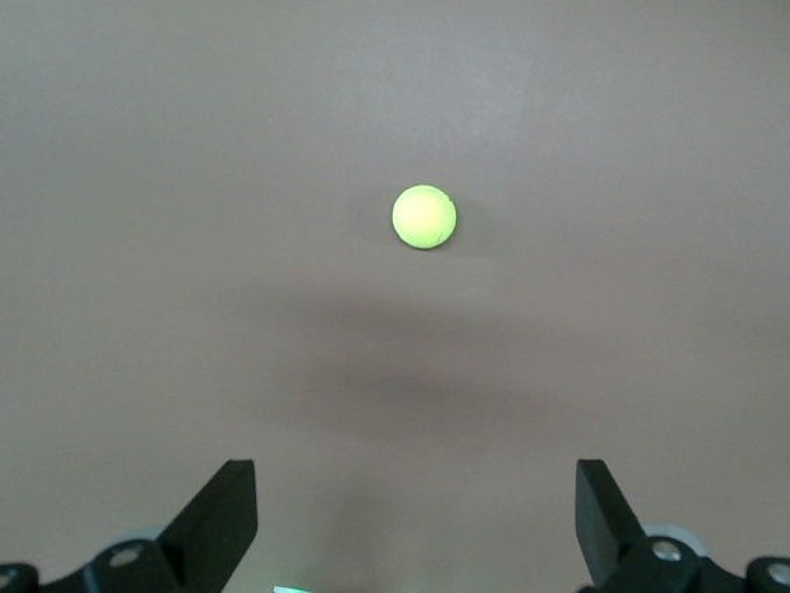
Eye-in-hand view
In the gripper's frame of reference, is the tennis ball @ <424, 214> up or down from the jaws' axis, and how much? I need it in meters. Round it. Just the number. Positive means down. -0.08
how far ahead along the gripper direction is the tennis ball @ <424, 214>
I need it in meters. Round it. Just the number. 0.40
